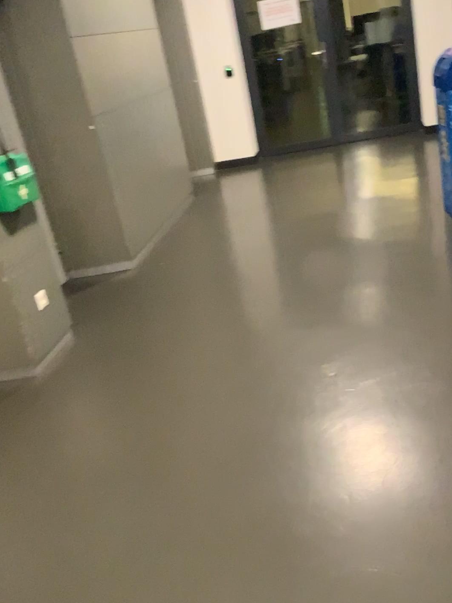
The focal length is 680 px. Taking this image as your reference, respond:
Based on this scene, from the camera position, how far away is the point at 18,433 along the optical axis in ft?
9.93

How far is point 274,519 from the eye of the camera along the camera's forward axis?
2.14 meters

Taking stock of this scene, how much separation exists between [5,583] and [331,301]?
213cm

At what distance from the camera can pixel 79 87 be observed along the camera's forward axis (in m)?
4.65

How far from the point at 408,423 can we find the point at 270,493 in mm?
585

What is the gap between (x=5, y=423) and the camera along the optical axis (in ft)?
10.3

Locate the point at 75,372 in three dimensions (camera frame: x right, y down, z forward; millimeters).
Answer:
(-763, 360, 3504)

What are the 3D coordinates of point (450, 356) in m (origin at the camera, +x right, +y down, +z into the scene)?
(0.94, 0.23, 2.84)

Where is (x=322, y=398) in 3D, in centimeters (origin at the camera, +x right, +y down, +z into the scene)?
(39, 39, 275)

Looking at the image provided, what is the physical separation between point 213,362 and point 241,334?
31cm

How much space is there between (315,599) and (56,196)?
3.56 meters

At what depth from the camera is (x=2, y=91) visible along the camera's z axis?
14.6 ft

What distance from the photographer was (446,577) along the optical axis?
1777mm

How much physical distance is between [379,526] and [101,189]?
3.39 m

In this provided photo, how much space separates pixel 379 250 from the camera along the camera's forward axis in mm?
4220

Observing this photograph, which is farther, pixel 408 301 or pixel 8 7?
pixel 8 7

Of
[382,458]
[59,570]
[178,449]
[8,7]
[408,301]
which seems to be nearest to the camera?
[59,570]

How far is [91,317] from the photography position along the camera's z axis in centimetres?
421

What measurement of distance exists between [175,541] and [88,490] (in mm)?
499

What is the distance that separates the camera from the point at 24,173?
344 centimetres

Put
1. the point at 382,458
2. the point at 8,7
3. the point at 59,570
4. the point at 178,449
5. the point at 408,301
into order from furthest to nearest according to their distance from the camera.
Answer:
the point at 8,7 > the point at 408,301 > the point at 178,449 > the point at 382,458 > the point at 59,570

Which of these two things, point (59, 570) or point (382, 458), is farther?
point (382, 458)

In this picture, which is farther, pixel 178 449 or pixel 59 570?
pixel 178 449
